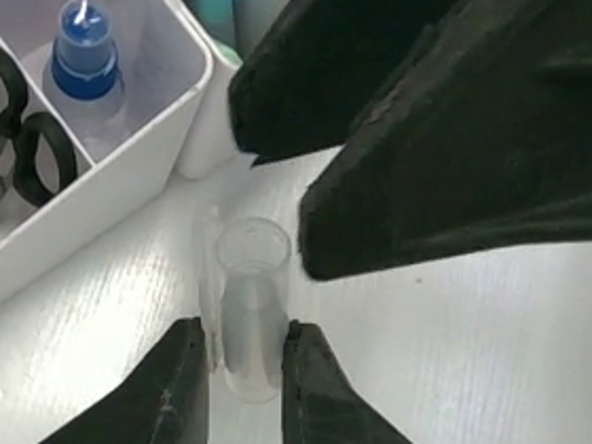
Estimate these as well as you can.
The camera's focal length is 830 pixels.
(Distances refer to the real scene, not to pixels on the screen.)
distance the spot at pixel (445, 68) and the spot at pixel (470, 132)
~0.3 inches
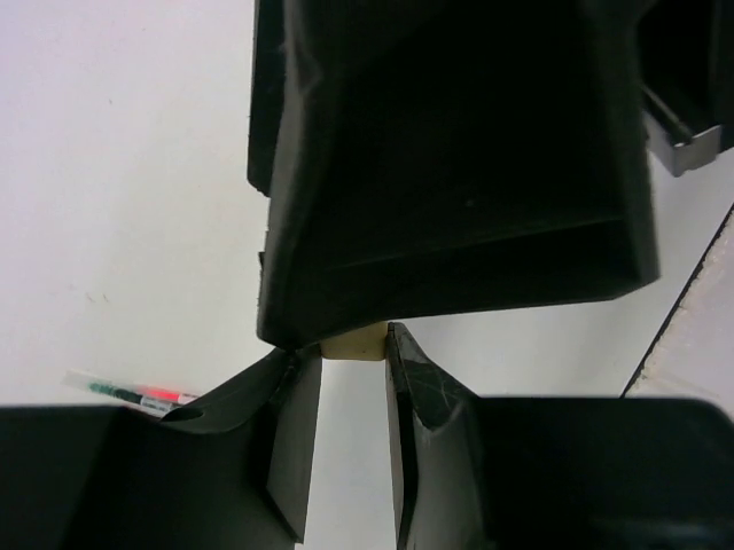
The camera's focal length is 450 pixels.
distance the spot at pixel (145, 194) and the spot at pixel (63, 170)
~3.2 inches
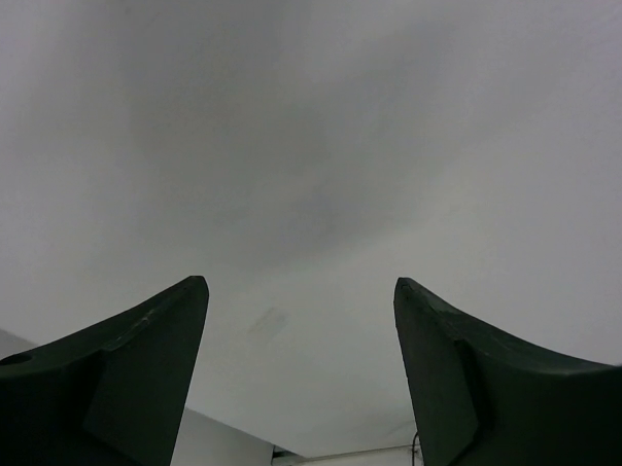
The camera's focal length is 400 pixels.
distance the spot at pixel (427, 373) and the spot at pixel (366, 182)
~4.3 inches
